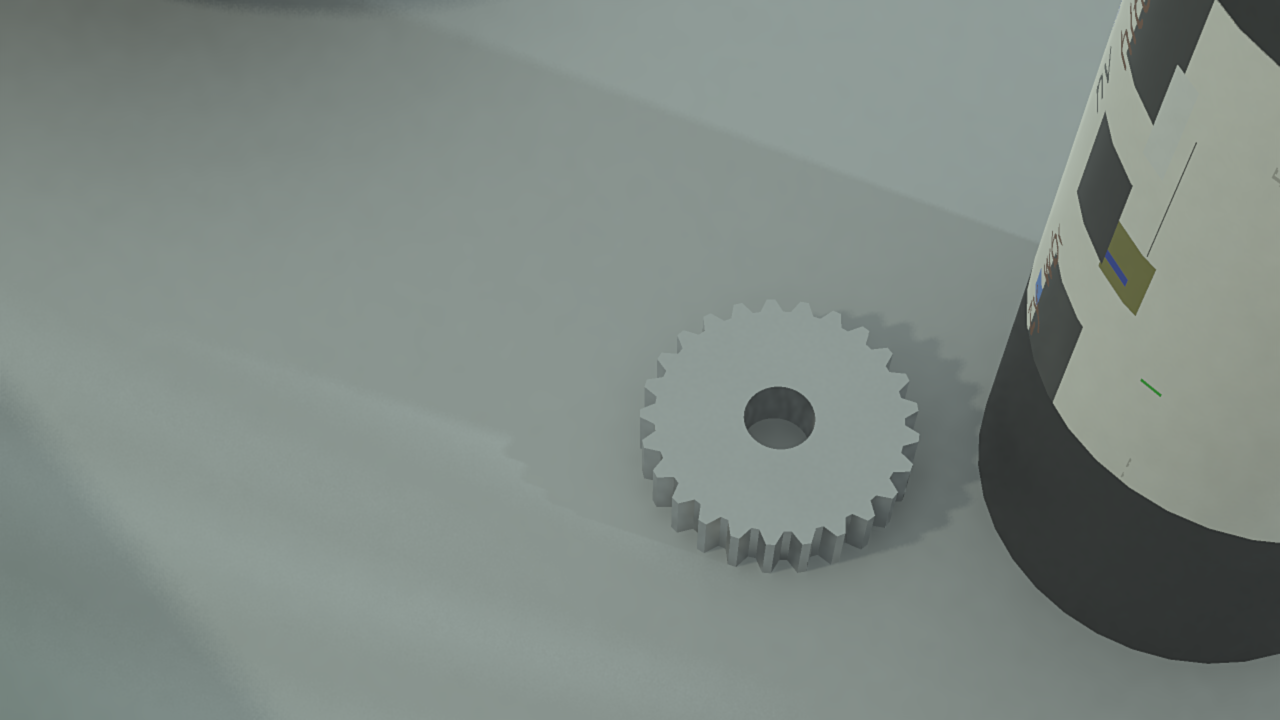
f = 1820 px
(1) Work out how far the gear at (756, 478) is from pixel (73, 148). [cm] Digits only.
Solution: 12.8
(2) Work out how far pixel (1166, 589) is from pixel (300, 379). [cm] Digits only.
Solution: 12.9
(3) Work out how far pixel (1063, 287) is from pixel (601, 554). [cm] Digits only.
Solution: 8.1
